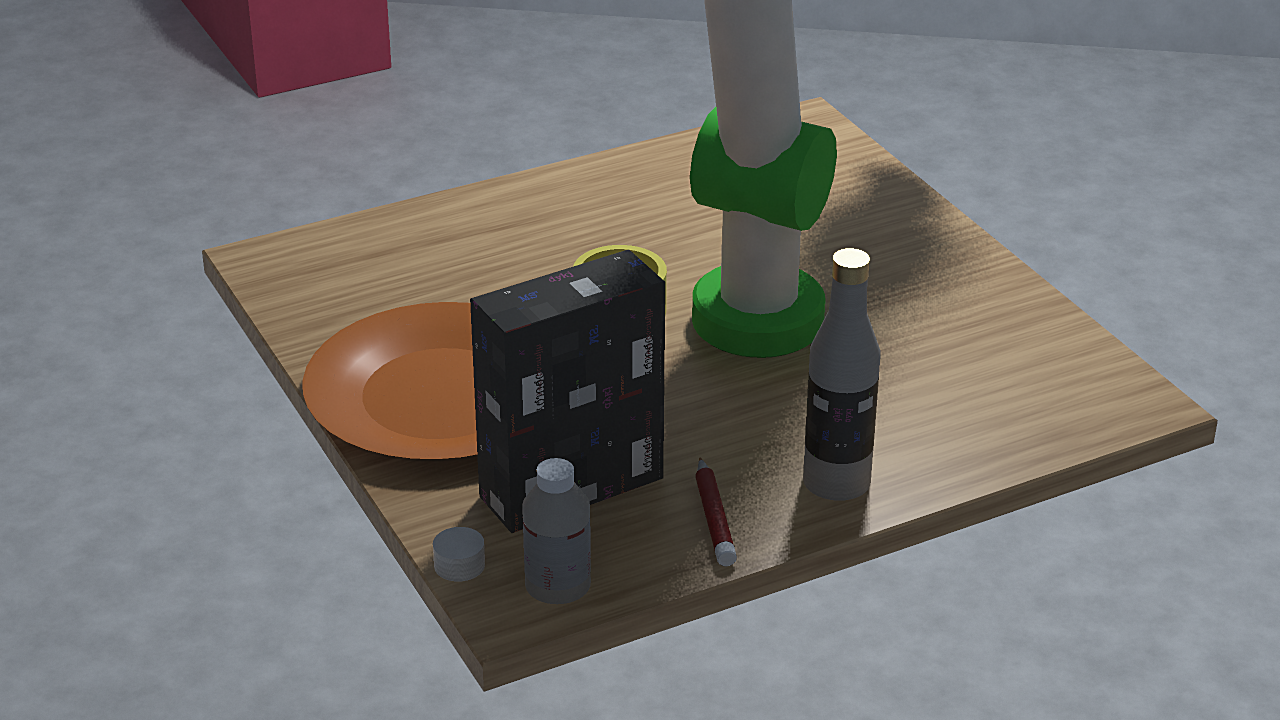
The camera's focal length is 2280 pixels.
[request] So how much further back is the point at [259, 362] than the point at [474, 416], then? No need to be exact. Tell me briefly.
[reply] By about 1.5 metres.
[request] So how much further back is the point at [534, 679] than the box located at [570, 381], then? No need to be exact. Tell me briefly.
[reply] By about 1.1 metres.
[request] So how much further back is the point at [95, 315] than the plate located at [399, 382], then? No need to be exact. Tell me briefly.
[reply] By about 1.6 metres.
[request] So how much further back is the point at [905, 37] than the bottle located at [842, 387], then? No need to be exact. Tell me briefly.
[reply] By about 2.7 metres.
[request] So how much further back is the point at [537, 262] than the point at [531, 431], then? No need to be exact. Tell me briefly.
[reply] By about 0.4 metres.
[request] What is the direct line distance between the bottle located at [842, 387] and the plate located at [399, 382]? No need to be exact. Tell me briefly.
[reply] Looks like 0.4 metres.
